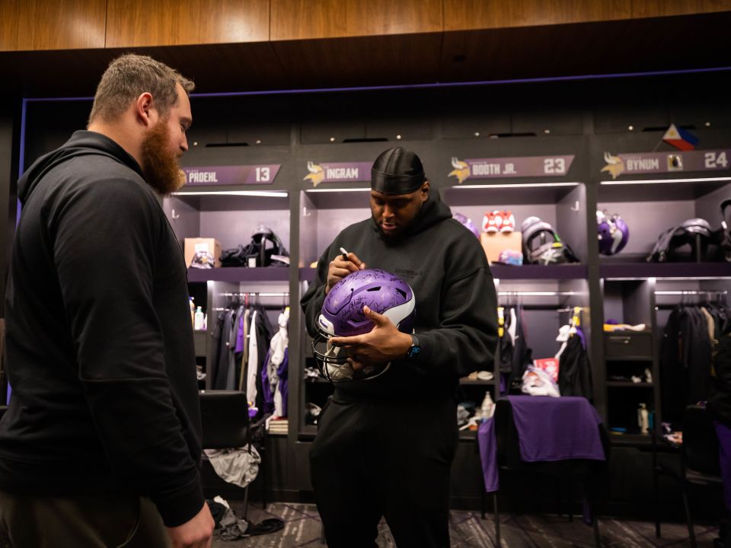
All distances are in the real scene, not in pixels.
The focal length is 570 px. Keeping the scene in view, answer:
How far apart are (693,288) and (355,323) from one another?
4.41 m

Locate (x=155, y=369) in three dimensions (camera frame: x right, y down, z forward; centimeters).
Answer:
(-37, 17, 100)

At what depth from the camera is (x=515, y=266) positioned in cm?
442

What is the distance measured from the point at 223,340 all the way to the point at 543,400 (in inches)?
104

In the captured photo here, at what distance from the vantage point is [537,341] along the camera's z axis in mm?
5019

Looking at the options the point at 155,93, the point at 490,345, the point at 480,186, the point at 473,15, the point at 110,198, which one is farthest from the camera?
the point at 480,186

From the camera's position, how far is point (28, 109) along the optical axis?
5098 millimetres

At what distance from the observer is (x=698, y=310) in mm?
4440

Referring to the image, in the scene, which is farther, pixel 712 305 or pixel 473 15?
pixel 712 305

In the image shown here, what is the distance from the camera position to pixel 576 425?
3462mm

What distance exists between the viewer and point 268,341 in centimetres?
489

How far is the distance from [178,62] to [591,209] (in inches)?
133

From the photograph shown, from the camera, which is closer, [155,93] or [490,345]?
[155,93]

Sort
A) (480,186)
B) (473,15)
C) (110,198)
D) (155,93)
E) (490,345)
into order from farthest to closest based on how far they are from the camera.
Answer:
(480,186) → (473,15) → (490,345) → (155,93) → (110,198)

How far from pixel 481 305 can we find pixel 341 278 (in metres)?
0.45

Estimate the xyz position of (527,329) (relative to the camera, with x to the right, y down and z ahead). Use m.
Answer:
(1.42, 0.49, 5.03)

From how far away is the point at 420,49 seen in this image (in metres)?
4.15

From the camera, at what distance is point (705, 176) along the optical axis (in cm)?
439

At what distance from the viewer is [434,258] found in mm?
1872

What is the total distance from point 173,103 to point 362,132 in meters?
3.63

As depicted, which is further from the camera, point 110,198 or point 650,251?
point 650,251

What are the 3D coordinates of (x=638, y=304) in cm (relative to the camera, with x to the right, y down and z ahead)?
(218, 25, 457)

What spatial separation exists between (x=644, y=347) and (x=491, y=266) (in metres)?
1.28
